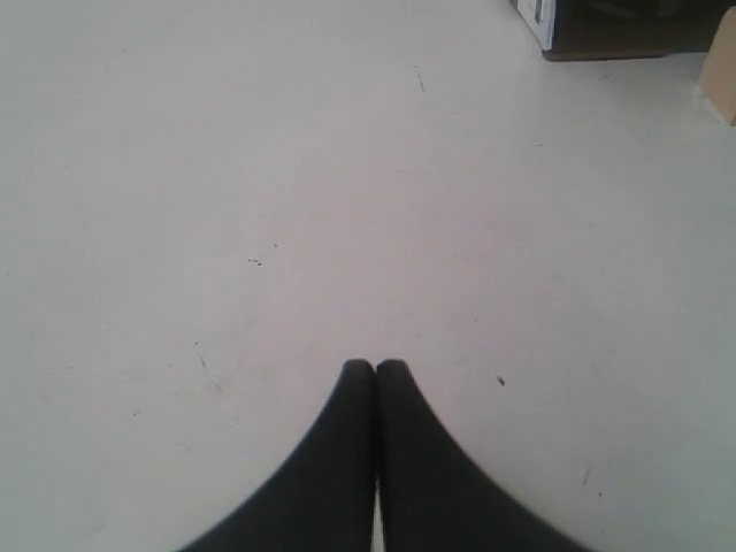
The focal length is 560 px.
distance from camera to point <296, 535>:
2.4 inches
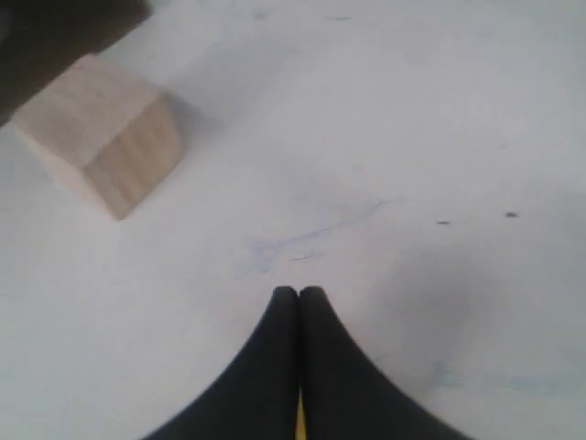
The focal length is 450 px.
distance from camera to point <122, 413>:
9.0 inches
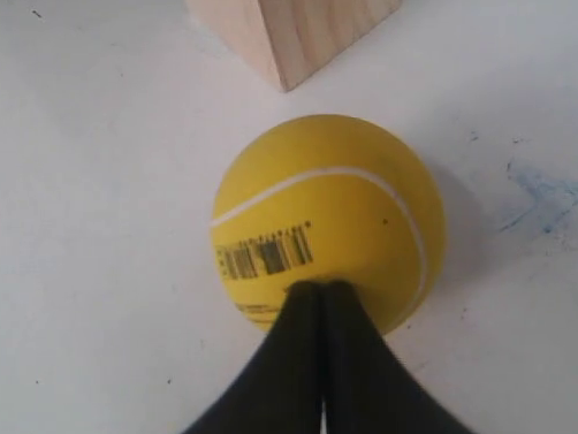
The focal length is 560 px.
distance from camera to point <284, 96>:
7.9 inches
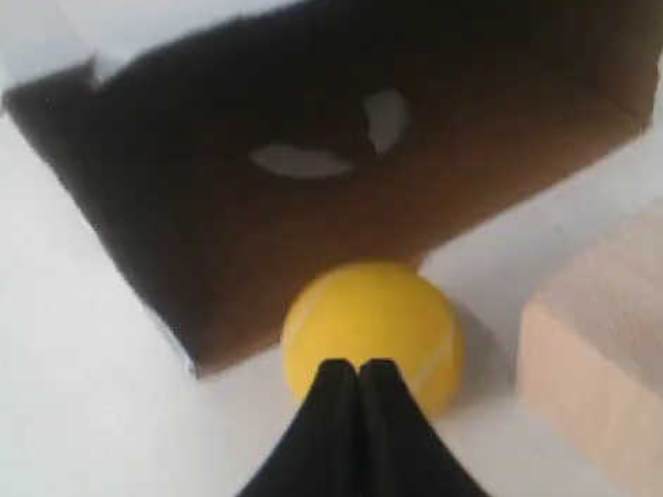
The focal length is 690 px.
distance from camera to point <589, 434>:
8.3 inches
